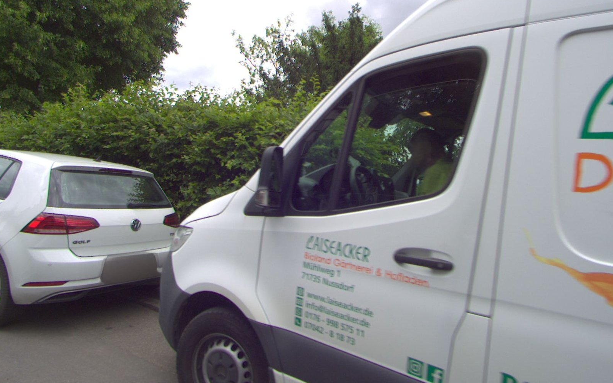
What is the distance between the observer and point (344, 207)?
6.32ft

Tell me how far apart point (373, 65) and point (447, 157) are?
2.00ft

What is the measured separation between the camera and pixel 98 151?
617cm

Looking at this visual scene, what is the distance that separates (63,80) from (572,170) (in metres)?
13.1

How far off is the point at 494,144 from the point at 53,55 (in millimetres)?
13992

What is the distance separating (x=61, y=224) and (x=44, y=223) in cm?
12

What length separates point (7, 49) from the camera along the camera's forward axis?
10.3m

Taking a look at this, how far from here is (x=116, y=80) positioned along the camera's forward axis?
48.1ft

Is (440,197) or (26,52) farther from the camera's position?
(26,52)

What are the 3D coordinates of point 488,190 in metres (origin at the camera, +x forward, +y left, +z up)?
(1.36, -0.66, 0.00)

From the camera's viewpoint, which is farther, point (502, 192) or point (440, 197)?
point (440, 197)

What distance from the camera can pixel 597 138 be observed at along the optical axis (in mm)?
1279

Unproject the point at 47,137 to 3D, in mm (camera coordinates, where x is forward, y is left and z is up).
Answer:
(6361, 4309, 867)

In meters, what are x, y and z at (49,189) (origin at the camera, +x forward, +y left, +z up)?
(3.26, 2.19, 0.02)

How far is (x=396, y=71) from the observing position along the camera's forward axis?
5.73 ft

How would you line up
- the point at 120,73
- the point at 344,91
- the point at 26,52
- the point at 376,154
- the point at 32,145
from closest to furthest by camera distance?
the point at 376,154, the point at 344,91, the point at 32,145, the point at 26,52, the point at 120,73

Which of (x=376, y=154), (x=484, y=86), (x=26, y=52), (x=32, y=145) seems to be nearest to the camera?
(x=484, y=86)

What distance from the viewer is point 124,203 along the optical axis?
3590 millimetres

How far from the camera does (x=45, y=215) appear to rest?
3114 mm

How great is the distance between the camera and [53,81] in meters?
11.3

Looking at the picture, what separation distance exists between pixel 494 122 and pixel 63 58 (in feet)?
47.6

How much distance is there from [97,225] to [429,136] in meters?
2.76

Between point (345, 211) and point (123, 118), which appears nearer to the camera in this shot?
point (345, 211)
